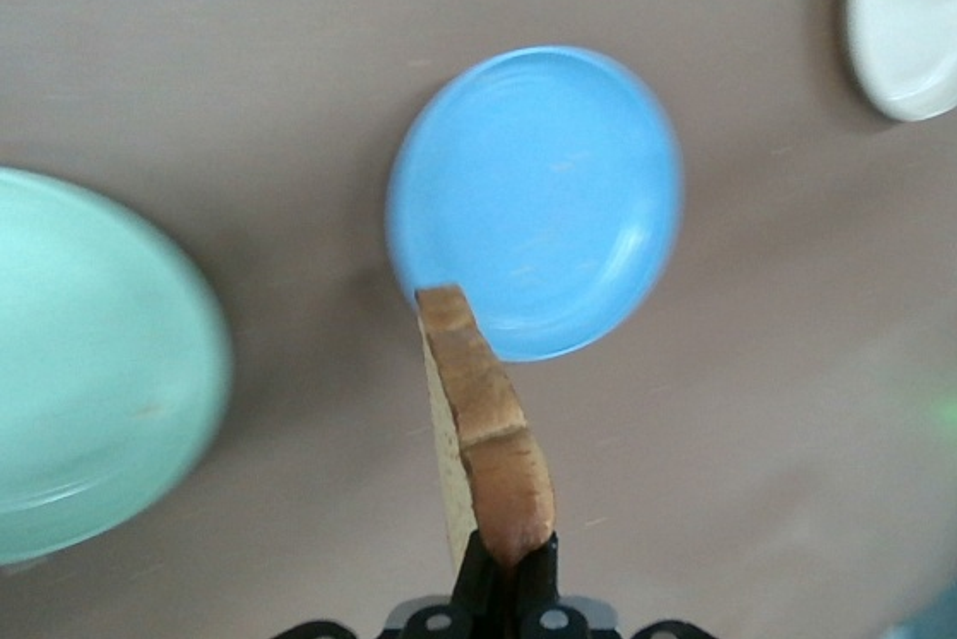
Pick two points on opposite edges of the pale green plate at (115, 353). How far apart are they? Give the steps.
Real size ≈ 17.9 cm
Edge pixels: (115, 204), (115, 525)
Apparent size = 525 - 204 = 321 px
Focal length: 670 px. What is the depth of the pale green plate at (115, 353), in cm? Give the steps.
Depth = focal length * real size / apparent size = 670 * 17.9 / 321 = 37.4 cm
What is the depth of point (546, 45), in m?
0.415
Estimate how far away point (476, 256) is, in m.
0.429
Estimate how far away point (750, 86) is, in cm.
49.3
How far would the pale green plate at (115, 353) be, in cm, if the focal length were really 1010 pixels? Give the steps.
Depth = focal length * real size / apparent size = 1010 * 17.9 / 321 = 56.3 cm
